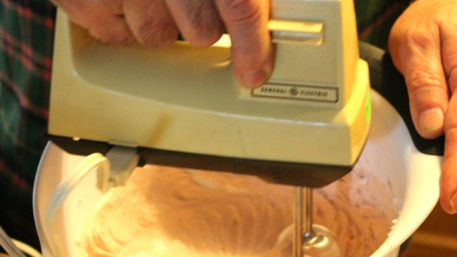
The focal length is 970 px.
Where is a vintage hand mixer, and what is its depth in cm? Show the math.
Location: (226, 112)
Opposite edges: (51, 98), (370, 109)
Size in the image = √((370 − 51)² + (109 − 98)²) = 319 px
True size ≈ 18.5 cm
Depth = focal length × true size / size in the image = 970 × 18.5 / 319 = 56.3 cm
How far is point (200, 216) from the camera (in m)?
0.651
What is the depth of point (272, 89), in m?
0.554
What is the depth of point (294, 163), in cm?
55.9
